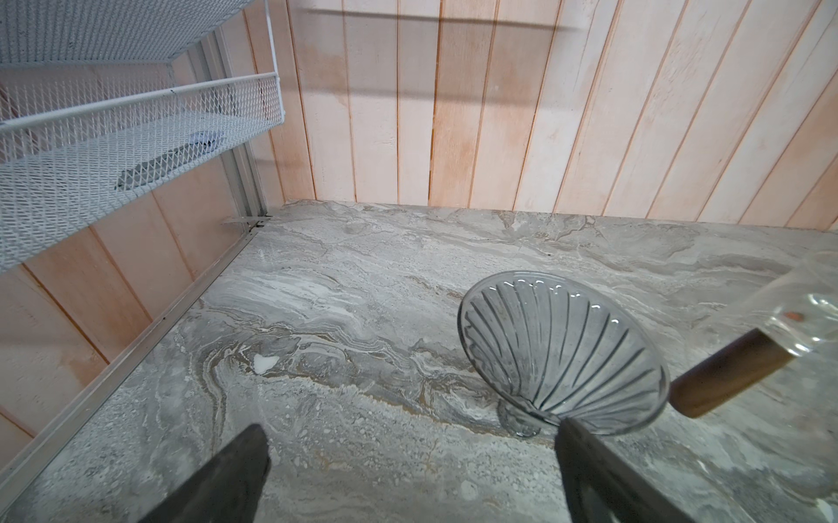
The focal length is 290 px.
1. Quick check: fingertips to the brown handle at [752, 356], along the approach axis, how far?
Still 2.6 inches.
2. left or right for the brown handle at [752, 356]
I'm going with right.
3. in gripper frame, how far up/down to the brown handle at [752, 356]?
It's 1.2 inches down in the gripper's frame.
